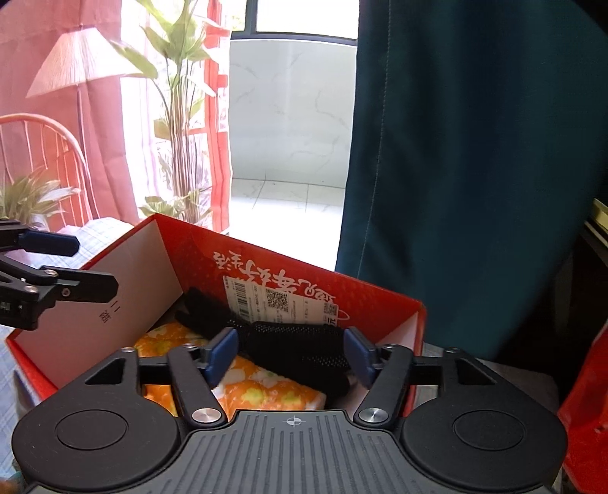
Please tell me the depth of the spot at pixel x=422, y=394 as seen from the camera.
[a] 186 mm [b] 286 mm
b
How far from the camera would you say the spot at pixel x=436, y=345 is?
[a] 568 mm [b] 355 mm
b
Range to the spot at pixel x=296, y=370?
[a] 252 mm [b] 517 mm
a
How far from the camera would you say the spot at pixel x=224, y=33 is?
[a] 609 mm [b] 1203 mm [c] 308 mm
a
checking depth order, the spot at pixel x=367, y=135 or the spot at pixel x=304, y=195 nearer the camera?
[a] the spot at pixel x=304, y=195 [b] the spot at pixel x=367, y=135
b
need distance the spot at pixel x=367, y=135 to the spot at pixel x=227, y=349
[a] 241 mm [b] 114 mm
a
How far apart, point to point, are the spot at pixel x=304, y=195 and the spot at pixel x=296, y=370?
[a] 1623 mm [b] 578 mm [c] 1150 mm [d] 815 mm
a
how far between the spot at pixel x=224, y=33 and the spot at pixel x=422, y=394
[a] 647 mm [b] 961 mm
b
